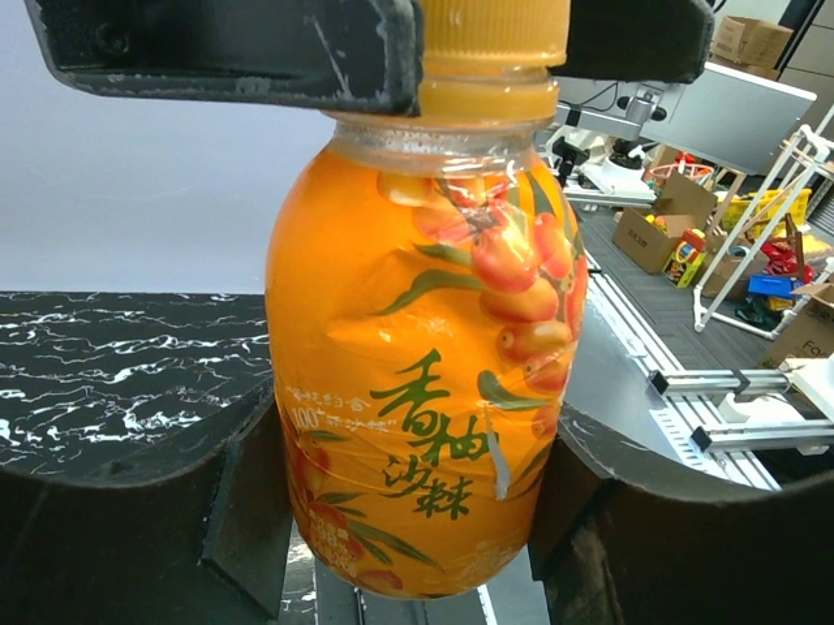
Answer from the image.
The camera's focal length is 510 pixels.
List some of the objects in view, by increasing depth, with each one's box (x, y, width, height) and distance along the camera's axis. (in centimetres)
- blue plastic bin: [748, 275, 53, 24], 261.7 cm
- yellow plastic crate: [722, 189, 90, 49], 270.3 cm
- cardboard box: [698, 251, 71, 51], 276.6 cm
- cardboard box: [612, 172, 105, 101], 292.7 cm
- cardboard box: [713, 17, 79, 51], 340.6 cm

